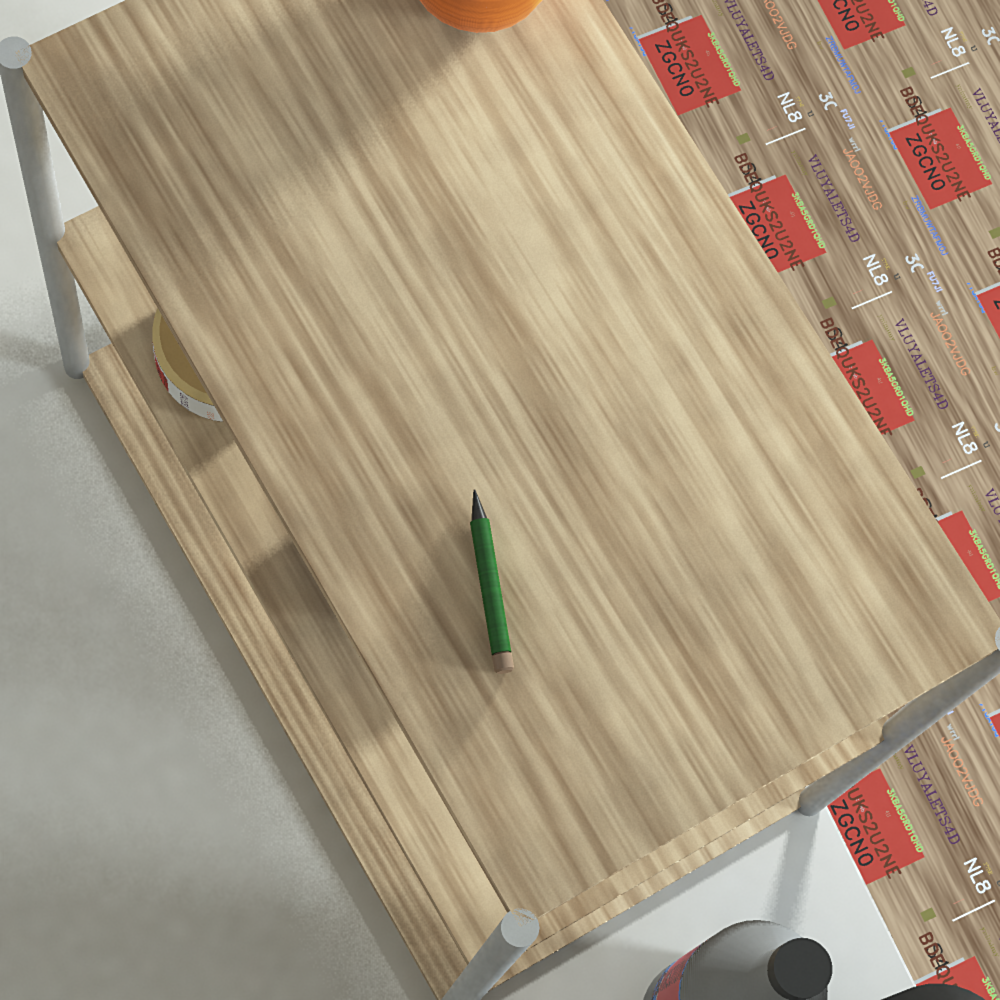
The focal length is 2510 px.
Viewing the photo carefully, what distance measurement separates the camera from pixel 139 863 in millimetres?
1542

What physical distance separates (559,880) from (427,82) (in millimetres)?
390

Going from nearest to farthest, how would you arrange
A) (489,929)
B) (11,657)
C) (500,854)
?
(500,854) → (489,929) → (11,657)

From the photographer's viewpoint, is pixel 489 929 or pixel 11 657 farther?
pixel 11 657

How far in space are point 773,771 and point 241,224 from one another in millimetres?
357

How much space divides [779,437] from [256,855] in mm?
528

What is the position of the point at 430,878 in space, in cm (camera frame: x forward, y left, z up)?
(132.5, 3.7, -20.0)

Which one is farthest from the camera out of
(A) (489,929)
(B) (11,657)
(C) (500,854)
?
(B) (11,657)

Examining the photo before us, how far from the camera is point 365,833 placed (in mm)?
1549

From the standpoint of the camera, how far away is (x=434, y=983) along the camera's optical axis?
152.7cm

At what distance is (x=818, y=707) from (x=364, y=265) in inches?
11.67

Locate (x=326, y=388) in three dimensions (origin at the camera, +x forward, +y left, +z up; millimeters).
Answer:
(1166, 81, 52)

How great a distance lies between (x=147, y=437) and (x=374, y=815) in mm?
284

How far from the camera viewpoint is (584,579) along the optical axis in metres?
1.151

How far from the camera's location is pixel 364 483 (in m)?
1.155

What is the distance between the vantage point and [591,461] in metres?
1.168

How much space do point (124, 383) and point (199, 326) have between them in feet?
1.508

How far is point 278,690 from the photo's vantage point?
156.9 cm

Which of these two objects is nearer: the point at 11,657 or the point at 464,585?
the point at 464,585

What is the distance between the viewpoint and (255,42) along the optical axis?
1.213 m

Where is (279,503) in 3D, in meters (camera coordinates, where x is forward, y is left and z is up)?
(1.148, 0.101, -0.002)

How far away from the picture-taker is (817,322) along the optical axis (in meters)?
2.565
